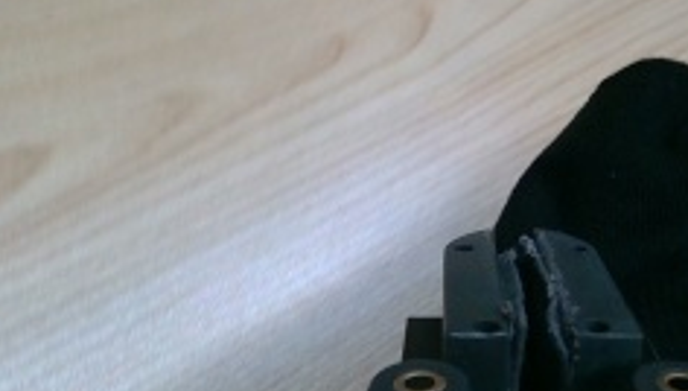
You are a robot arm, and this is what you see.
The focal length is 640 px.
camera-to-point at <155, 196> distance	15.5cm.
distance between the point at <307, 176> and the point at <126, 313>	5.3cm.
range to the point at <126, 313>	13.9cm.
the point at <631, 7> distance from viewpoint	23.1cm.
